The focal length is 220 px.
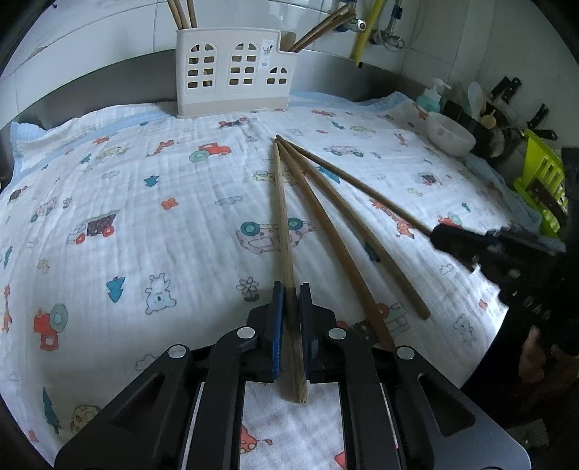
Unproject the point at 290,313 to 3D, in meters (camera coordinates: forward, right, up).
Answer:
(0.117, -0.001, -0.044)

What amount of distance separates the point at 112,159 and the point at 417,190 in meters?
0.366

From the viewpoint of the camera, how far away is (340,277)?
14.0 centimetres

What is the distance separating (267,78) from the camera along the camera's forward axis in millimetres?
287

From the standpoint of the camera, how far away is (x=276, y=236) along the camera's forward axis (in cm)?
15.4

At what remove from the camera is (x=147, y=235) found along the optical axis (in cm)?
13.6

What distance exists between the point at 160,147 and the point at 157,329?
0.678 feet

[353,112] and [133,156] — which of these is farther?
[353,112]

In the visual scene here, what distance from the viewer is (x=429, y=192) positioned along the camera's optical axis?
9.37 inches

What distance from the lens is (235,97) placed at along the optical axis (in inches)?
11.37

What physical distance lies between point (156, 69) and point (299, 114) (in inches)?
10.72

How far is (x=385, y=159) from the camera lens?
0.270 m

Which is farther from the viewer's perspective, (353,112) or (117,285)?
(353,112)

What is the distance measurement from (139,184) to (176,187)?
0.137ft

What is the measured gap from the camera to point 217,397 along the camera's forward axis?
0.156 feet

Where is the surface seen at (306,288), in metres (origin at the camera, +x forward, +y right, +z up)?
(0.114, 0.008, -0.028)

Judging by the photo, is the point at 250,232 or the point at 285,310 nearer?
the point at 285,310

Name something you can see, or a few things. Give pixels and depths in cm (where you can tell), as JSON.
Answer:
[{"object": "white bowl", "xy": [451, 135], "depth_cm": 32.7}, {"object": "green rack", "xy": [543, 180]}, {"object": "printed cloth", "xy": [145, 216], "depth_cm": 14.6}, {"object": "white slotted utensil holder", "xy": [232, 72], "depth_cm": 25.2}, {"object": "soap bottle", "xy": [431, 95], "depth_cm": 39.4}]
